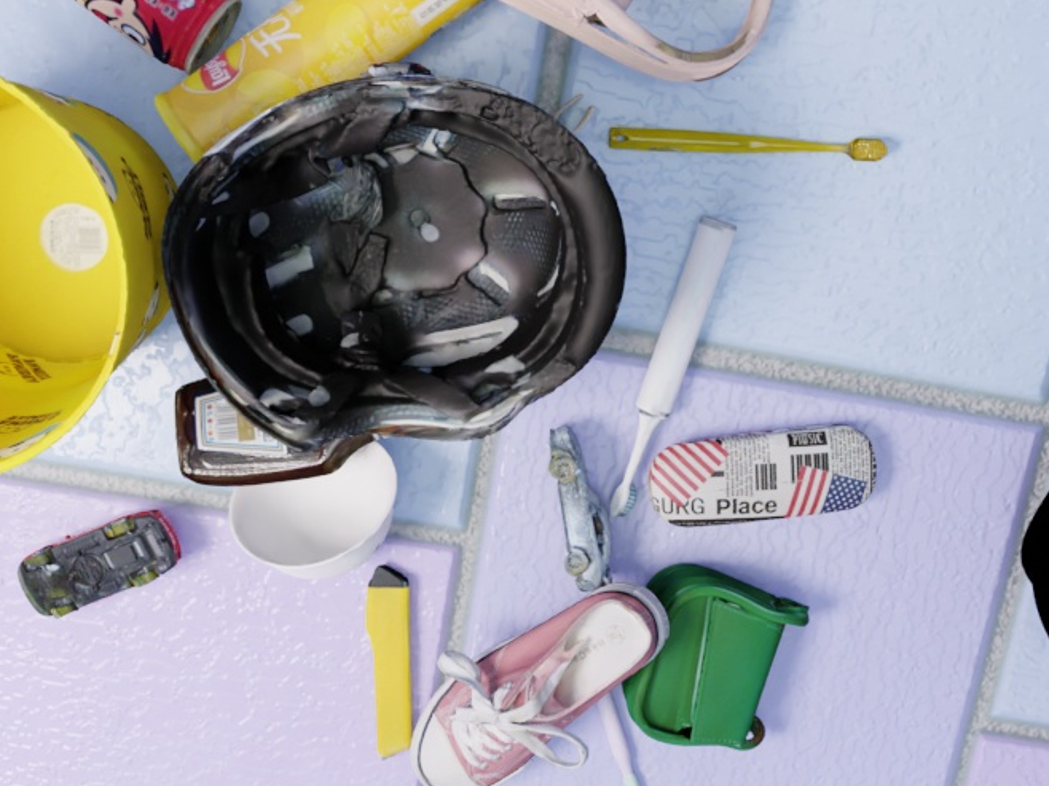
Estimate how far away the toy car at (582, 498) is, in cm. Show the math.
Edge pixels: (566, 424), (594, 590)
Actual size across the line of sight ~ 11.9 cm
Size in the image = sqrt((594 - 566)**2 + (590 - 424)**2) = 168 px
Focal length ~ 1460 px
Distance = focal length * actual size / size in the image = 1460 * 11.9 / 168 = 103.4 cm
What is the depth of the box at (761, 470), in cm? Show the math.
Edge pixels: (648, 487), (876, 465)
Actual size across the line of sight ~ 16.3 cm
Size in the image = sqrt((876 - 648)**2 + (487 - 465)**2) = 229 px
Distance = focal length * actual size / size in the image = 1460 * 16.3 / 229 = 103.9 cm
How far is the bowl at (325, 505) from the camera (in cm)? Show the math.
Edge pixels: (234, 534), (397, 478)
Actual size across the line of sight ~ 12.1 cm
Size in the image = sqrt((397 - 234)**2 + (534 - 478)**2) = 172 px
Distance = focal length * actual size / size in the image = 1460 * 12.1 / 172 = 102.7 cm
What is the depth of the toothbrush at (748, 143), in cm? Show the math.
Edge pixels: (607, 138), (889, 151)
Actual size across the line of sight ~ 19.2 cm
Size in the image = sqrt((889 - 607)**2 + (151 - 138)**2) = 282 px
Distance = focal length * actual size / size in the image = 1460 * 19.2 / 282 = 99.4 cm
